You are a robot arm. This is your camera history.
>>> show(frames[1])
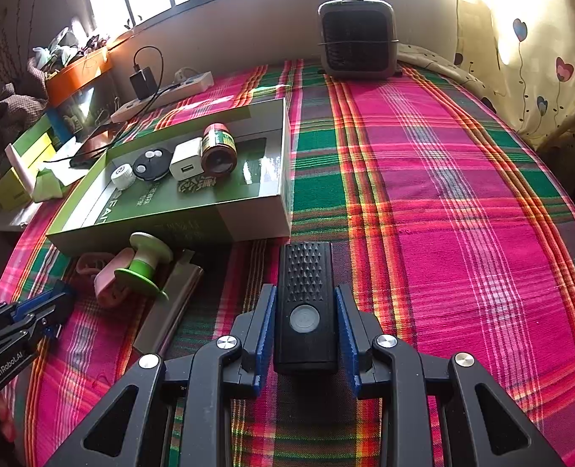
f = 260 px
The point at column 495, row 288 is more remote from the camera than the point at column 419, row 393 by 6 cm.
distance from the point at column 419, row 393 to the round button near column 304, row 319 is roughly 6 cm
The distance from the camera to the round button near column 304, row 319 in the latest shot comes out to 10 cm.
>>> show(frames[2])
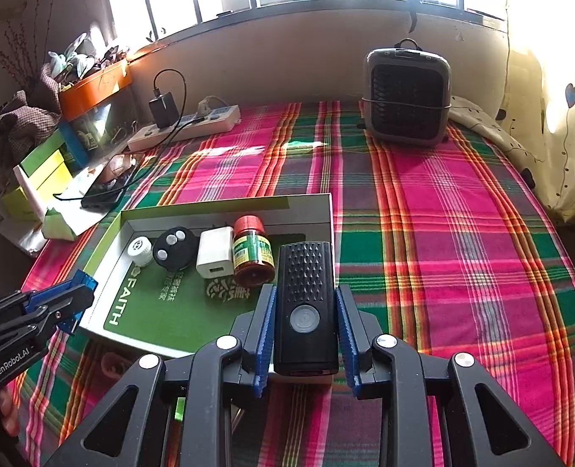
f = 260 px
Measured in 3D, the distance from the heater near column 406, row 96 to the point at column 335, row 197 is 16 cm.
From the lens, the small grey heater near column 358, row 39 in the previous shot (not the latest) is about 28 cm away.
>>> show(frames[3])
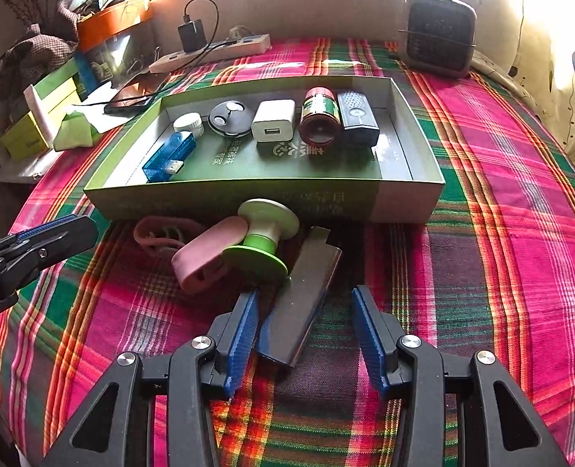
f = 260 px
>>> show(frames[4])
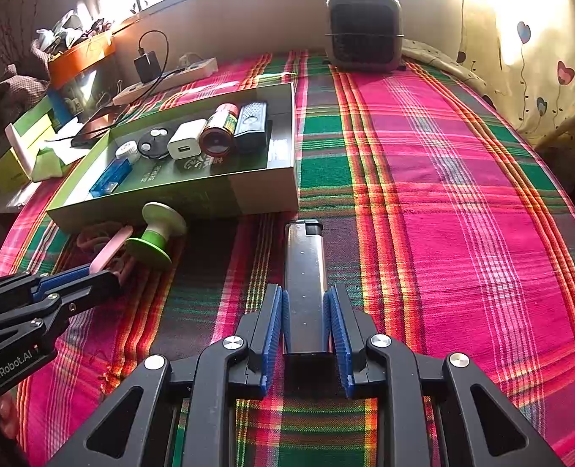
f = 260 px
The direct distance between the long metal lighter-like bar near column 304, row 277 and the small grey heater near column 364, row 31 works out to 36 cm.
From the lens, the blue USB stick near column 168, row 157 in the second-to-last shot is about 19 cm away.
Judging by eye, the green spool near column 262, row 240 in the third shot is 12 cm from the camera.
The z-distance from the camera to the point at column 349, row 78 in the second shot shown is 44 cm.
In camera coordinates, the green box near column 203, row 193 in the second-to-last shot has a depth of 14 cm.
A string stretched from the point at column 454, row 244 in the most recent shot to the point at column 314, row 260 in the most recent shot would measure 9 cm.
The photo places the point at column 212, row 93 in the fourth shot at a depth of 34 cm.
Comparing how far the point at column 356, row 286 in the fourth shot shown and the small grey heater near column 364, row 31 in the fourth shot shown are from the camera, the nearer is the point at column 356, row 286 in the fourth shot shown.
